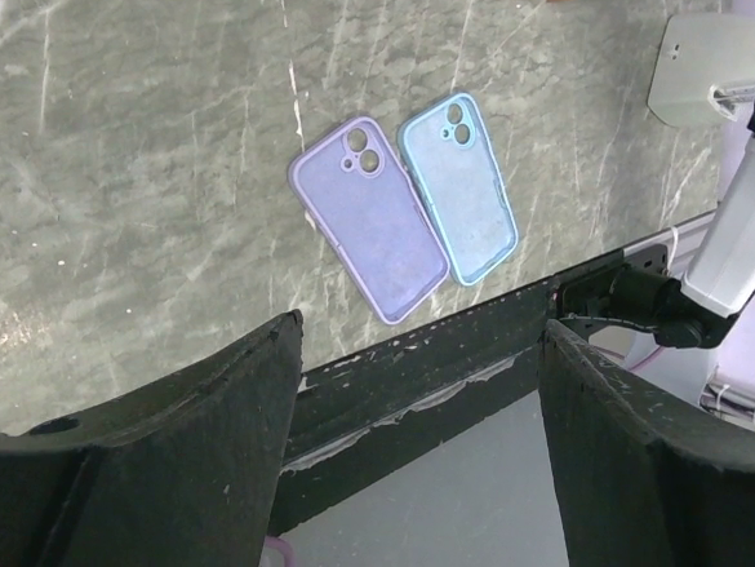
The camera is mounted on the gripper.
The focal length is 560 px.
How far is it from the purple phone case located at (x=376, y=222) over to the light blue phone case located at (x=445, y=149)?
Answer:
3.3 inches
